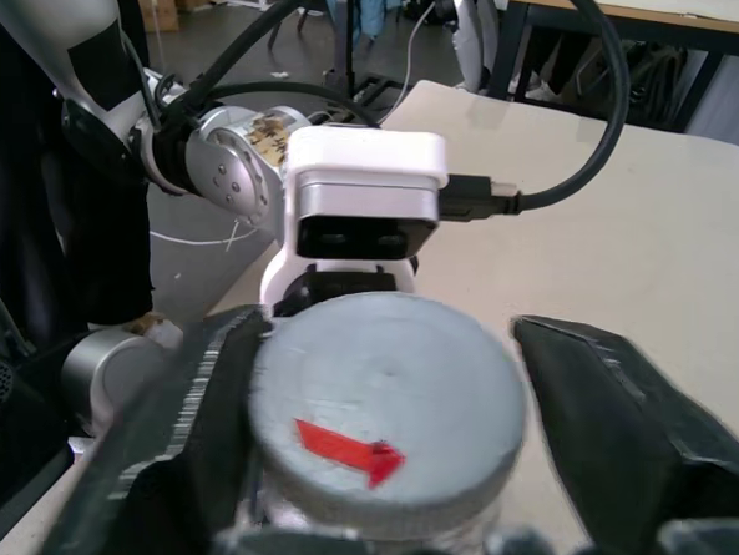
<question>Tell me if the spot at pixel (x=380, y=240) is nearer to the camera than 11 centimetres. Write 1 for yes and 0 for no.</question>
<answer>0</answer>
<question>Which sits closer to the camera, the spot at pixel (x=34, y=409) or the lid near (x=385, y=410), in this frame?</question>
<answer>the lid near (x=385, y=410)</answer>
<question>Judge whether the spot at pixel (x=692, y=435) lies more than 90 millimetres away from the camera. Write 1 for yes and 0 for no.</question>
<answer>0</answer>
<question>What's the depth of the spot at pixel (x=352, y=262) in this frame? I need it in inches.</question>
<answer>about 7.1 inches</answer>
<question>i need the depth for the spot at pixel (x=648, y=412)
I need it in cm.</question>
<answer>about 6.4 centimetres</answer>
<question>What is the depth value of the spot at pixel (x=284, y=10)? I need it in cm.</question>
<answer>about 16.4 centimetres</answer>
